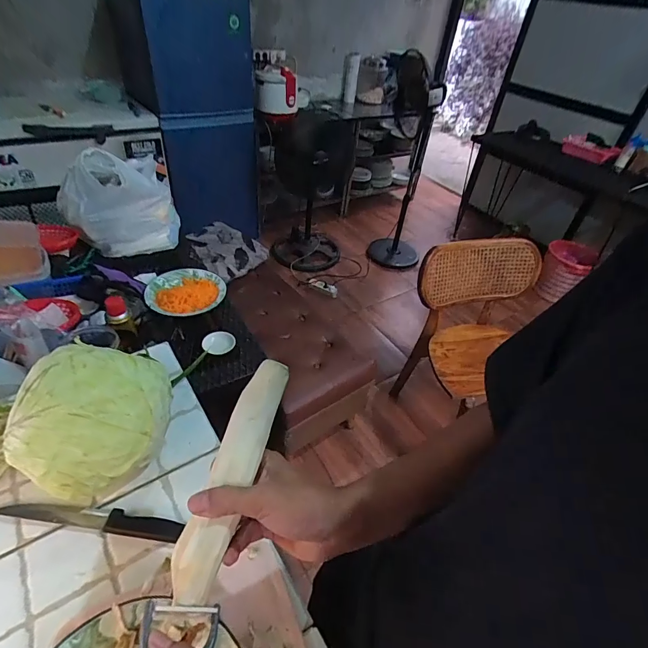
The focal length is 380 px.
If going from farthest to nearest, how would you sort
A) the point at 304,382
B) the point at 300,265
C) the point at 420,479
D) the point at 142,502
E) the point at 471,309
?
the point at 300,265, the point at 471,309, the point at 304,382, the point at 142,502, the point at 420,479

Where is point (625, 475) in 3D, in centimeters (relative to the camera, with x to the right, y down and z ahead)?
(24.6, 12.4, 31.3)

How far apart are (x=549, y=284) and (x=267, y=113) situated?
196.1 centimetres

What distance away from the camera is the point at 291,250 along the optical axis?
2529 mm

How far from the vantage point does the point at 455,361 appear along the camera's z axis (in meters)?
1.449

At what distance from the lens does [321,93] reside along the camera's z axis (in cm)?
215.5

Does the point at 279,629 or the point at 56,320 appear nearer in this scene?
the point at 279,629

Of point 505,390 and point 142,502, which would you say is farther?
point 142,502

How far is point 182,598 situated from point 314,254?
234.5cm

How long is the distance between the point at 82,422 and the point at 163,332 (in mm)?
524

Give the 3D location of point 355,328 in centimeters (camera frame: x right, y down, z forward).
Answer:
(18.2, 2.5, 220.2)

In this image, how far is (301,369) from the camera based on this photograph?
1378 millimetres

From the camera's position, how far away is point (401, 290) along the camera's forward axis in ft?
8.394

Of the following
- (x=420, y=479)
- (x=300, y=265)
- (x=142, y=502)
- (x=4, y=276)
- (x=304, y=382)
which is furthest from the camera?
(x=300, y=265)

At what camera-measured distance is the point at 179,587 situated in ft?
0.984

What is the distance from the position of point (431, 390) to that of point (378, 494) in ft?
5.448

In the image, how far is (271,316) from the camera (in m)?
1.579

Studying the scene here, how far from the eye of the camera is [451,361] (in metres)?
1.440

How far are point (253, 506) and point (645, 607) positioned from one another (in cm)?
30.4

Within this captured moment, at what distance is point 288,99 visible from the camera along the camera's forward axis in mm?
2054

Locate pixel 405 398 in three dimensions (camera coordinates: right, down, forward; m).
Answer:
(0.393, 0.361, 1.853)

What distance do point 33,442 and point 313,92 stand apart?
7.404 feet

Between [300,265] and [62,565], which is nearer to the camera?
[62,565]
